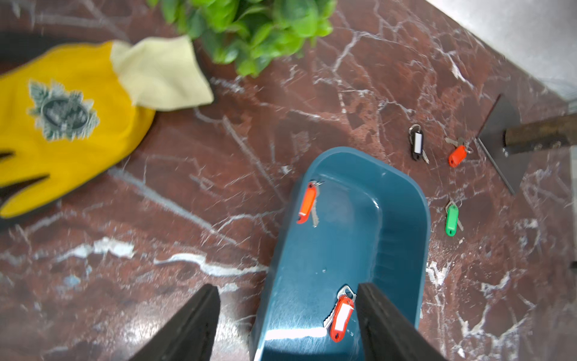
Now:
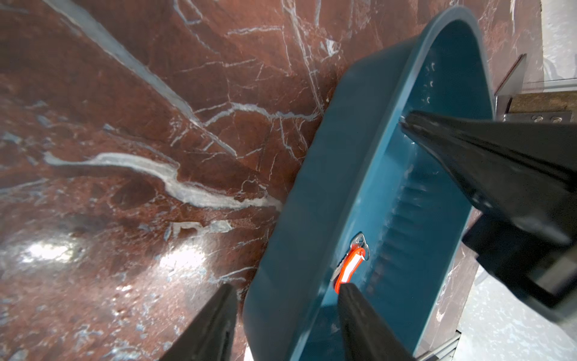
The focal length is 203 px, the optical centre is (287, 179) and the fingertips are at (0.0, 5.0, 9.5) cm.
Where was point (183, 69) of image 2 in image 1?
[206, 208]
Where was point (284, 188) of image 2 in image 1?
[269, 257]
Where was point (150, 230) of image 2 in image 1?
[193, 292]
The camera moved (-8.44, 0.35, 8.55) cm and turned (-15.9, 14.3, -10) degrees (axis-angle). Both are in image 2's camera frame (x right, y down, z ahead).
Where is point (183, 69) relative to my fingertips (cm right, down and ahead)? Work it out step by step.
In image 1: (206, 208)
Lens distortion: small, but non-square pixels can throw off triangulation
Depth by eye ≈ 9.8 cm
Right of the camera ≈ -5.0 cm
Down from the camera ≈ -5.0 cm
Offset = (right, down, depth) - fingertips = (-5.0, -5.0, 9.8) - (0.0, 5.0, 9.5) = (-5.0, -10.0, 0.3) cm
Is that point where the fingertips would close? no
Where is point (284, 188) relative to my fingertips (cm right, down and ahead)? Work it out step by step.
In image 1: (269, 257)
Lens distortion: small
With the camera's turn undone = (269, 257) rotated by (15.9, -14.3, 10) degrees = (210, 191)
Shift in x = 210 - 284 = -74 px
Pixels from centre = 210 - 287 = -77 px
Depth = (focal length · move right - pixels from centre · move ahead) / shift = (203 · (-8.44) - (-77) · 8.55) / (-74) = (-1713.32 - (-658.35)) / (-74) = -1054.97 / (-74) = 14.3 cm
Right of the camera = (x - centre x) · depth / focal length = (284 - 287) · 14.3 / 203 = -0.2 cm
Down from the camera = (y - centre y) · depth / focal length = (188 - 179) · 14.3 / 203 = 0.6 cm
Offset = (right, down, depth) - fingertips = (-0.2, 0.6, 14.3) - (0.0, 5.0, 9.5) = (-0.2, -4.4, 4.8) cm
Is that point where the fingertips would close? no
